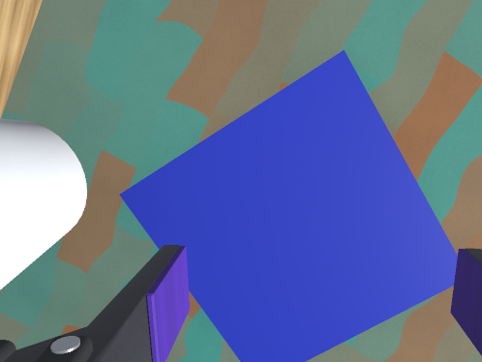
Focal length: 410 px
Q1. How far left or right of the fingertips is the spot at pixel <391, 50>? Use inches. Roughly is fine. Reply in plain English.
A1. Compared with the fingertips, the spot at pixel <391, 50> sits off to the side by 1 inch to the right.

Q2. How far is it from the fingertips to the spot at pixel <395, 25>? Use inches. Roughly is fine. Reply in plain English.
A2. From the fingertips, the distance to the spot at pixel <395, 25> comes to 4 inches.

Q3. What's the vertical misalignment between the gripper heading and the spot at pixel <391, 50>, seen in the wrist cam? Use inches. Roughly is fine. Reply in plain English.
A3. The vertical component of the spot at pixel <391, 50>'s offset from the gripper axis, in the wrist image, is 3 inches up.

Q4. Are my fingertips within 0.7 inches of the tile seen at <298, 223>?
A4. no

